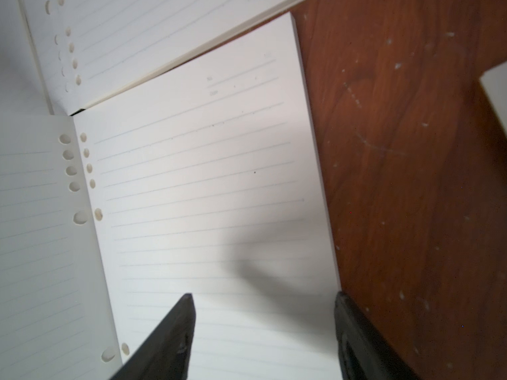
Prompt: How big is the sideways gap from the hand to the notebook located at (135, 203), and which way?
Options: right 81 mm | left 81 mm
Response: left 81 mm

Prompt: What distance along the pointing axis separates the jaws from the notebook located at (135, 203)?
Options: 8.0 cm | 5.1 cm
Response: 5.1 cm

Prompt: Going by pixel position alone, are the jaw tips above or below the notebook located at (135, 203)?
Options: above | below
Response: below

